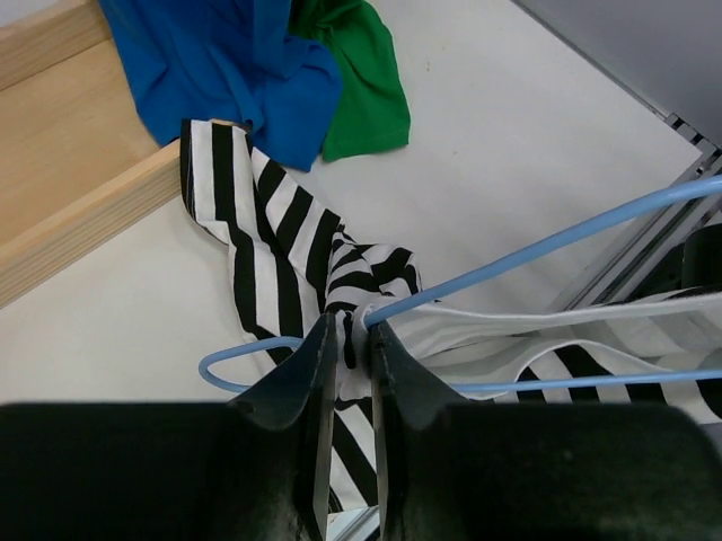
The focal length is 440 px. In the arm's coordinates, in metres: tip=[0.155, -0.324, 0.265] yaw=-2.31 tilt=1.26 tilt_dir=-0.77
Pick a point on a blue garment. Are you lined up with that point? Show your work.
Blue garment: pixel (201, 59)
Going straight down, the gripper lands at: (357, 331)
Offset right in the picture ≈ -0.150 m
Offset up in the picture ≈ 0.342 m
Picture right, in the arm's axes = (cos(yaw), sin(yaw)) = (cos(-2.31), sin(-2.31)) = (-0.674, -0.739)
Picture up, in the arm's axes = (-sin(yaw), cos(yaw)) = (0.739, -0.674)
Move = offset right × picture right + offset up × picture up = -0.150 × (-0.674, -0.739) + 0.342 × (0.739, -0.674) = (0.354, -0.120) m
New position = tip + move = (0.155, -0.324) + (0.354, -0.120) = (0.509, -0.444) m
Distance to move = √(0.354² + (-0.120)²) = 0.374 m
Lined up (within 0.02 m)? 0.374 ≥ 0.02, so no
